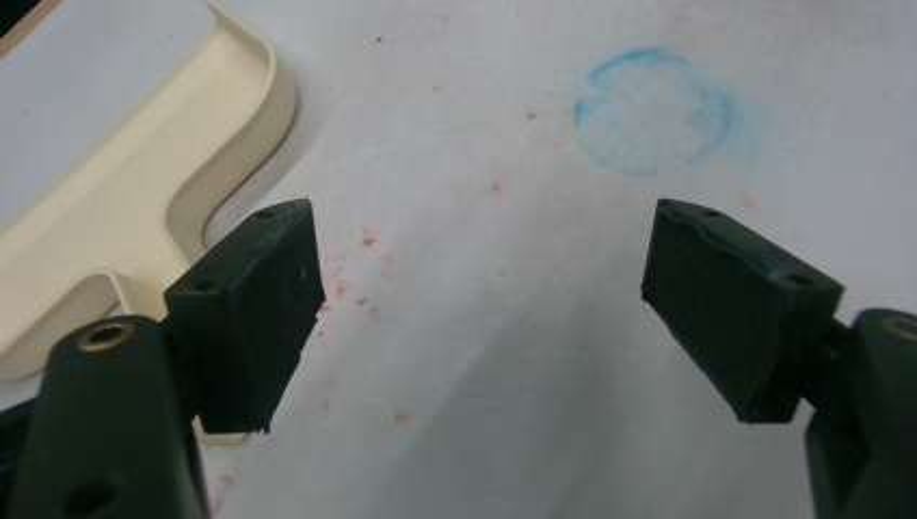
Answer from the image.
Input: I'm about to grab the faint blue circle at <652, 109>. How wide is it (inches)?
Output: Approx. 1.7 inches
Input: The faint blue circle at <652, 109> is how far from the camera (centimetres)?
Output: Approx. 14.6 centimetres
